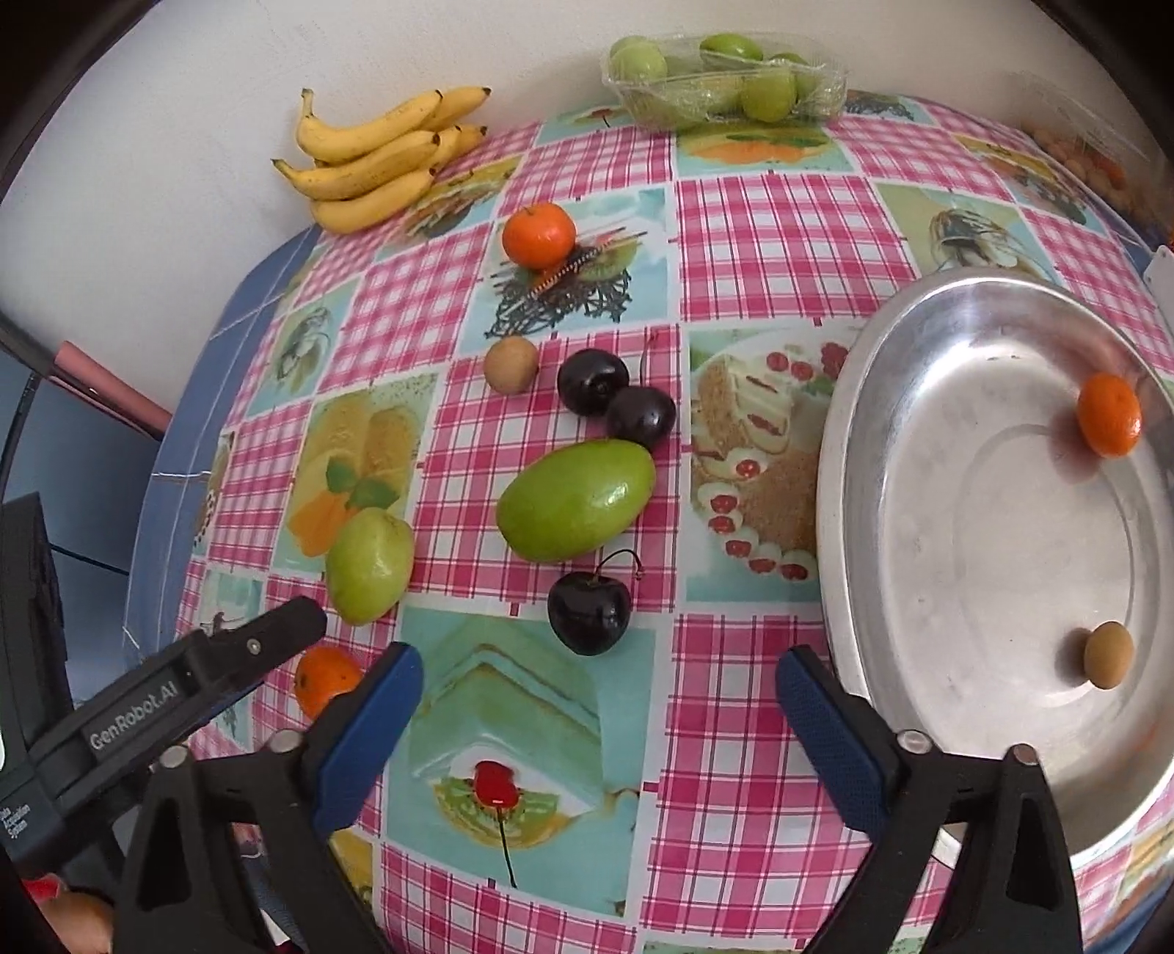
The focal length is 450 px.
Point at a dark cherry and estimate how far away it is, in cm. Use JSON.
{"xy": [589, 613], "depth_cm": 14.1}
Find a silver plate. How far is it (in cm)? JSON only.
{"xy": [954, 588], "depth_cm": 12.0}
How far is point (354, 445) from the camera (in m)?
0.234
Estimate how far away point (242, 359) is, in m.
0.359
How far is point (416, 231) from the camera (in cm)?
29.4
